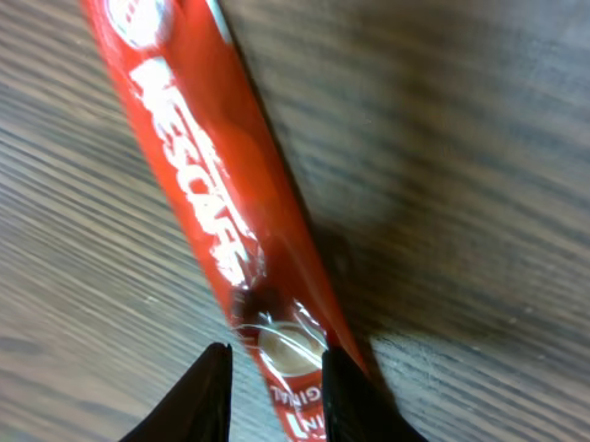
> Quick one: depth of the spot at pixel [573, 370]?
Its depth is about 9.2 centimetres.
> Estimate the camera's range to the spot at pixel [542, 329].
I'd say 9.1 centimetres.
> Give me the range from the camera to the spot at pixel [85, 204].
11.7 centimetres, roughly.
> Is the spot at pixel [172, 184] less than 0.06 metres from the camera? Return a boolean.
False
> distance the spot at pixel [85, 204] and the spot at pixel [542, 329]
They're about 12.4 centimetres apart.
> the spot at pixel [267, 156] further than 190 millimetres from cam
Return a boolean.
False
